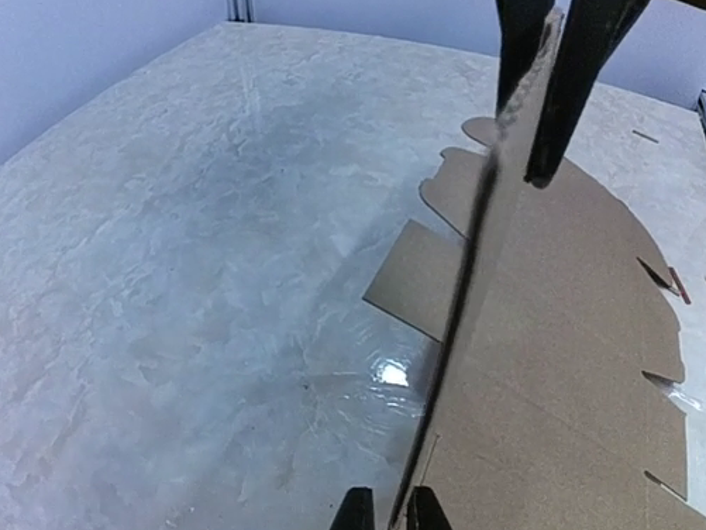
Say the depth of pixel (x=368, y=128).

18 in.

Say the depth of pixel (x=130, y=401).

10 in.

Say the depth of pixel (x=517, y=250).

12 in.

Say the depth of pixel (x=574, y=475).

8 in.

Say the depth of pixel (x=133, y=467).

9 in.

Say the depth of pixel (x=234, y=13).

30 in.

